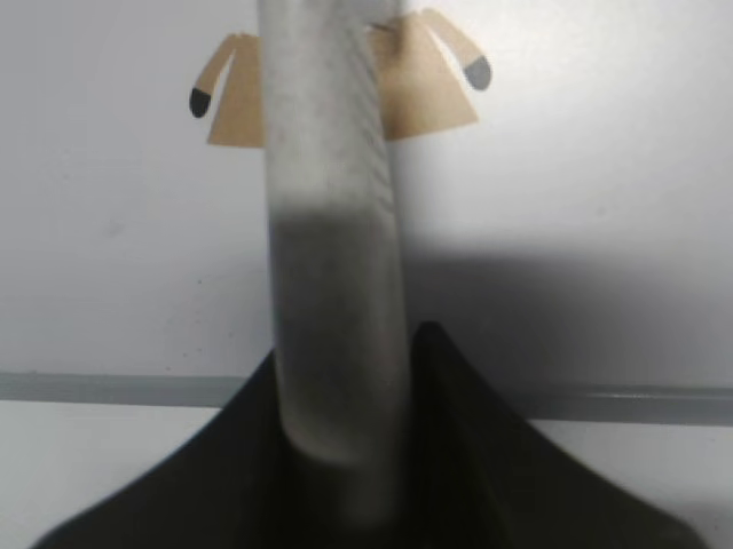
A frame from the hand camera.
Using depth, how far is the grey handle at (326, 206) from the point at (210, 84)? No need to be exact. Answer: 6 centimeters.
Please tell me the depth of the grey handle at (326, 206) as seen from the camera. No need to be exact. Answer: 9 centimeters.
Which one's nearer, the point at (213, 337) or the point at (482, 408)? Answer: The point at (482, 408).
